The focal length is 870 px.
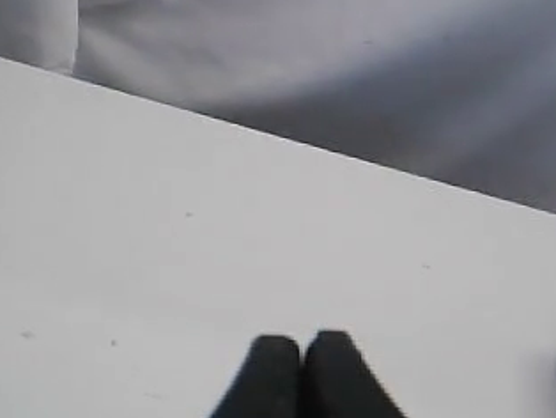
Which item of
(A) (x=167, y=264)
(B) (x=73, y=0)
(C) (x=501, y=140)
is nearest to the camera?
(A) (x=167, y=264)

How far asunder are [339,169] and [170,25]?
0.314 meters

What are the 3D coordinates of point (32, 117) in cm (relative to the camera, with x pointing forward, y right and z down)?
(62.5, -17.4, -6.5)

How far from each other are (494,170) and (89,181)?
505 mm

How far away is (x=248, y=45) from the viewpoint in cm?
88.7

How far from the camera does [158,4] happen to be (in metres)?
0.883

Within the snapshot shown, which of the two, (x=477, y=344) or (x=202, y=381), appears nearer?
(x=202, y=381)

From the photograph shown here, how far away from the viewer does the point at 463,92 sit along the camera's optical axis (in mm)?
887

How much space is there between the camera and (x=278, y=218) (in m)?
0.587

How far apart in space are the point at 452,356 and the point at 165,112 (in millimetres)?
304

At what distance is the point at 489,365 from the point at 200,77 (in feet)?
1.661

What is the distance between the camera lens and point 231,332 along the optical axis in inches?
18.82

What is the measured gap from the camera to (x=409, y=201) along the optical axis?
65.0 centimetres

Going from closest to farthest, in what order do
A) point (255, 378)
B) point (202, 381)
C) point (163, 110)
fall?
point (255, 378) < point (202, 381) < point (163, 110)

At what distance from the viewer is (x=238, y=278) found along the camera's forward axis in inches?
20.46

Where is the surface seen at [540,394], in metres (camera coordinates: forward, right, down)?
(0.494, 0.149, 0.105)

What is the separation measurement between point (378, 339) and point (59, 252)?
0.621ft

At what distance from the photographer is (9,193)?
540mm

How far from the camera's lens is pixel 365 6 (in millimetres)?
856

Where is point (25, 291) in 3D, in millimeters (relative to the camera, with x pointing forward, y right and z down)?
(468, -134, 44)

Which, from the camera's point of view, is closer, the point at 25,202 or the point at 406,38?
the point at 25,202

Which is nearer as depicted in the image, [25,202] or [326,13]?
[25,202]

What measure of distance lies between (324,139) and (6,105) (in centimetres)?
38.0
